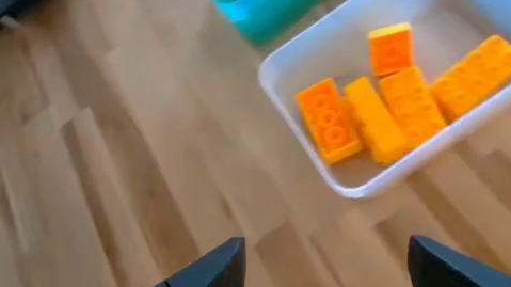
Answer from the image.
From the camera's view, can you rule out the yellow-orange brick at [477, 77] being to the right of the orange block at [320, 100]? No
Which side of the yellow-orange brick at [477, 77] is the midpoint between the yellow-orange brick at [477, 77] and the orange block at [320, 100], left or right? Left
